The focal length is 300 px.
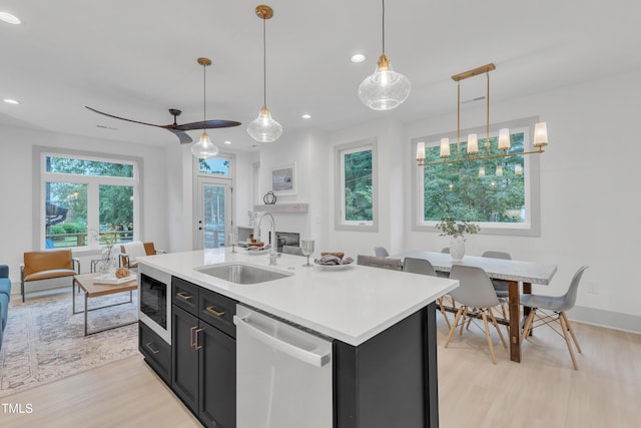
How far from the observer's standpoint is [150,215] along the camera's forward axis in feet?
20.6

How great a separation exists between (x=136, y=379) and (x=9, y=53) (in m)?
2.98

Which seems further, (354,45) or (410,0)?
(354,45)

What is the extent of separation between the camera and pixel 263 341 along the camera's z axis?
126 centimetres

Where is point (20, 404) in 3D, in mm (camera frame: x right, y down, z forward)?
(-2063, 1309, 2057)

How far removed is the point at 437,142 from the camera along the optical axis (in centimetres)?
450

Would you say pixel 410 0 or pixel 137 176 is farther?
pixel 137 176

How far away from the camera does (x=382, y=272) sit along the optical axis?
1958mm

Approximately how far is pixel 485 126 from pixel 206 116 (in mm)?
3959

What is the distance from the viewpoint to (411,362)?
1391mm

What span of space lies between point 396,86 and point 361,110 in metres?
2.46

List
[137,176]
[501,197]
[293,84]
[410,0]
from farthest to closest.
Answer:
[137,176] → [501,197] → [293,84] → [410,0]

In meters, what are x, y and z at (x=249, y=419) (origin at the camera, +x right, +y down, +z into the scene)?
(-0.33, 0.96, 1.41)

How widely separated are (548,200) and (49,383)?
5.23 m

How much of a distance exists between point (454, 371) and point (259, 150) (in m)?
5.18

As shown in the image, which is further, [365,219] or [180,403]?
[365,219]

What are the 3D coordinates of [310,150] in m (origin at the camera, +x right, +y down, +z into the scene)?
(-0.16, -1.06, 5.04)

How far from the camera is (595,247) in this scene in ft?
10.9

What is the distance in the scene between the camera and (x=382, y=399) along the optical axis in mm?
1185

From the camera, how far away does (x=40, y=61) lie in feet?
9.01

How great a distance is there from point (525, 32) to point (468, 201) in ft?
7.73

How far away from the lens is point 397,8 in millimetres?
2094

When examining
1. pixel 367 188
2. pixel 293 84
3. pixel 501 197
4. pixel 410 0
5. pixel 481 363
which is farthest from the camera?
pixel 367 188
